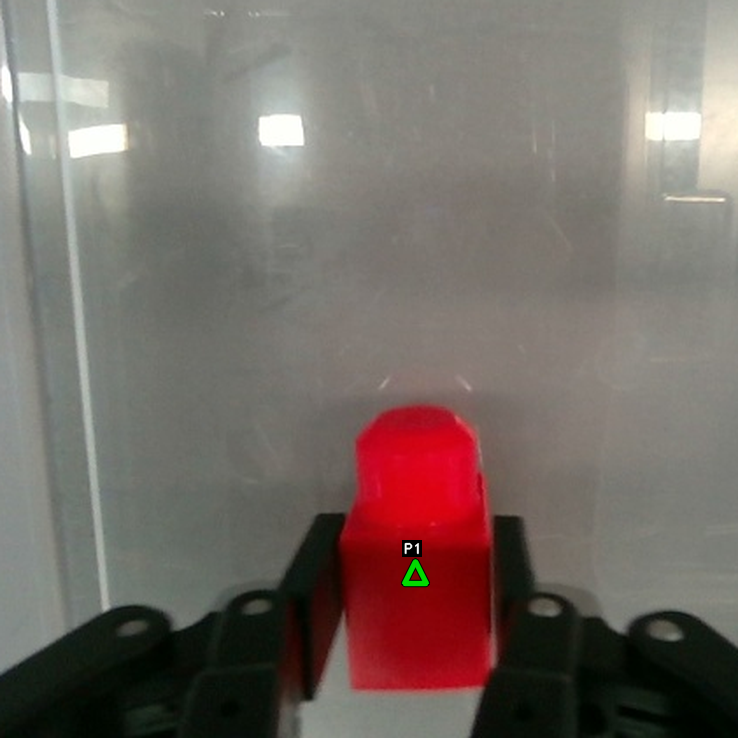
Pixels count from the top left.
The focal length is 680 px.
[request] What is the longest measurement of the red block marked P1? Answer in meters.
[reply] 0.061
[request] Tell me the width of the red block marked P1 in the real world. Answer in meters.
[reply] 0.032
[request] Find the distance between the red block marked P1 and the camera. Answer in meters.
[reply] 0.142
